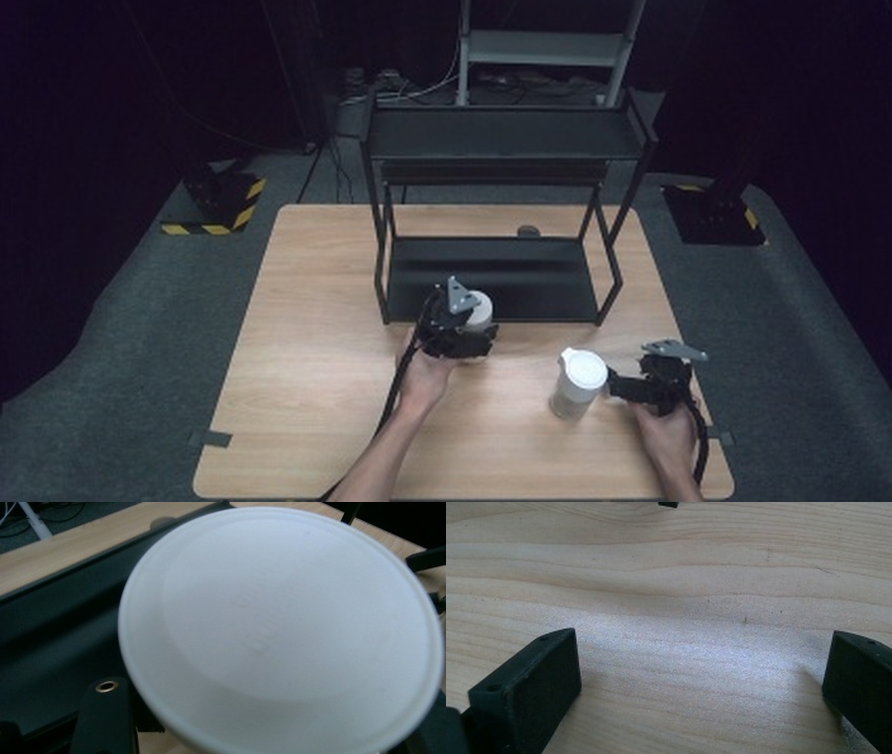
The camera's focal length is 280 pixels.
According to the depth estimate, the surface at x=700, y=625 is 8.0 centimetres from the camera.
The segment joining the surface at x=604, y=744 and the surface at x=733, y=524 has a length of 8.2 centimetres.
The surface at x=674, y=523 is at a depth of 9.8 centimetres.
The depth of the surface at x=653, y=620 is 8.1 centimetres.
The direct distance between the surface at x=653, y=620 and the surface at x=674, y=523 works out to 4.0 centimetres.
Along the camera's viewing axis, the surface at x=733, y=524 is 9.7 centimetres out.
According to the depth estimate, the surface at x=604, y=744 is 6.7 centimetres from the camera.
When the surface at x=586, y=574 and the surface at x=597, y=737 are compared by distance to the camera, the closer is the surface at x=597, y=737.
